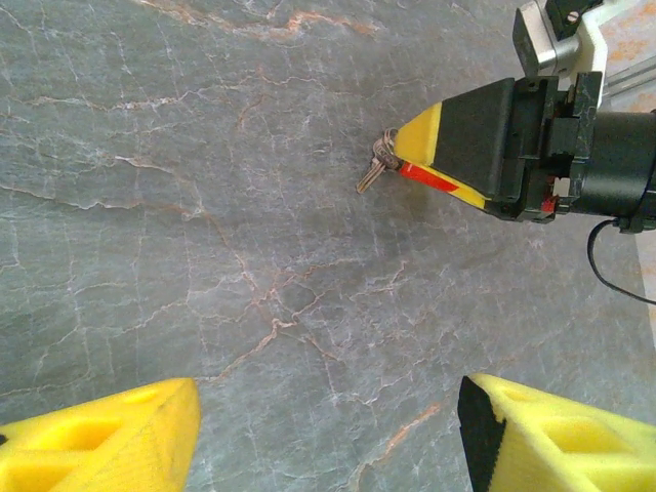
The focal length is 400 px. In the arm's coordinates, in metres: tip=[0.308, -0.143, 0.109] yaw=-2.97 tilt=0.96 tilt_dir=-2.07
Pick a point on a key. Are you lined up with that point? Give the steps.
Key: pixel (376, 168)
Spot straight below the gripper: (175, 377)
Offset right in the image ≈ 0.121 m
Offset up in the image ≈ 0.127 m
Image right, in the arm's axes = (cos(yaw), sin(yaw)) = (cos(-2.97), sin(-2.97)) = (-0.985, -0.171)
Image up, in the arm's axes = (-sin(yaw), cos(yaw)) = (0.171, -0.985)
Move = offset right × image right + offset up × image up = 0.121 × (-0.985, -0.171) + 0.127 × (0.171, -0.985) = (-0.097, -0.146) m
Goal = tip + move = (0.308, -0.143) + (-0.097, -0.146) = (0.211, -0.289) m
Length of the move = √((-0.097)² + (-0.146)²) = 0.175 m
Lined up (within 0.02 m)? 0.175 ≥ 0.02, so no
